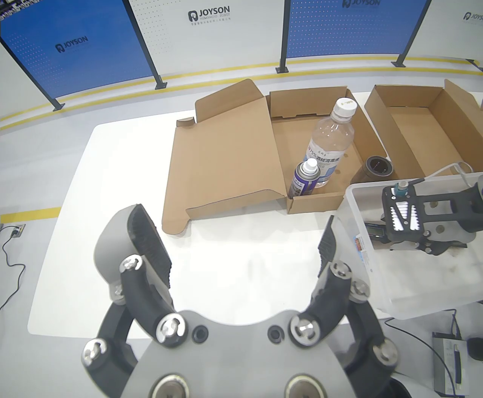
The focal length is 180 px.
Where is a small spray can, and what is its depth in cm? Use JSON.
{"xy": [303, 181], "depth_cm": 31.6}
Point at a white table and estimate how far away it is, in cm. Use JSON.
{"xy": [113, 158], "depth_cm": 50.6}
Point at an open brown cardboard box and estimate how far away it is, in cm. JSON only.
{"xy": [313, 109], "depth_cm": 48.9}
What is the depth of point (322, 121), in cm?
29.3
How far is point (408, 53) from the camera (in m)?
1.943
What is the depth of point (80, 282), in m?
0.357
